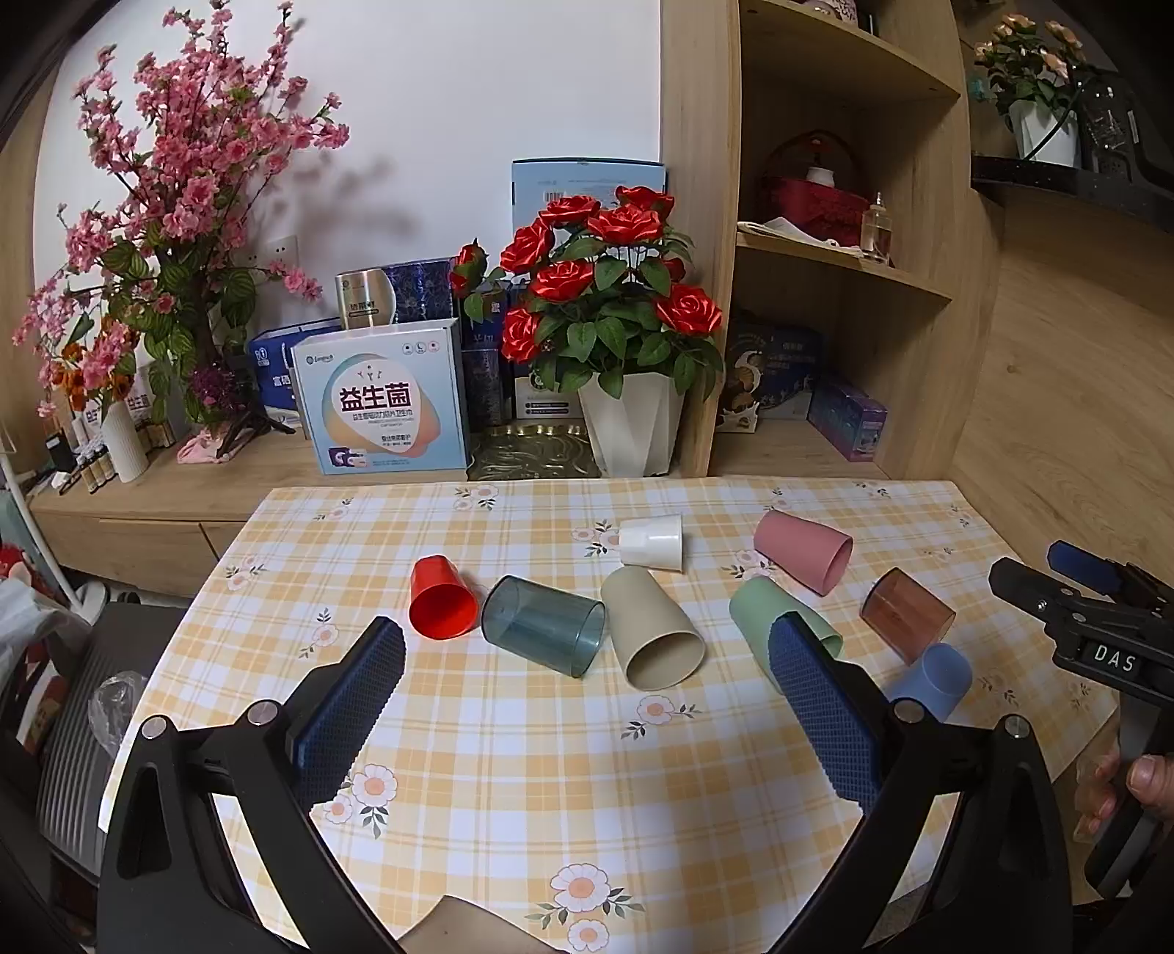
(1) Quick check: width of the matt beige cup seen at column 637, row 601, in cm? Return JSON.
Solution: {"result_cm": 6.3}
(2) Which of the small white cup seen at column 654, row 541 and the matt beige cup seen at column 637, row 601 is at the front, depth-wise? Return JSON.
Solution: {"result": "matt beige cup"}
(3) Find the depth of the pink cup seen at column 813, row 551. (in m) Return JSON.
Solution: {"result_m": 0.435}
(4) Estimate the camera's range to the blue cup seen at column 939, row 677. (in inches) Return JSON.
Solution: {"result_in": 9.2}
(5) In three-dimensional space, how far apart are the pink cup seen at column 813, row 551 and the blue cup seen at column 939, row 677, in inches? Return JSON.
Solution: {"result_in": 8.5}
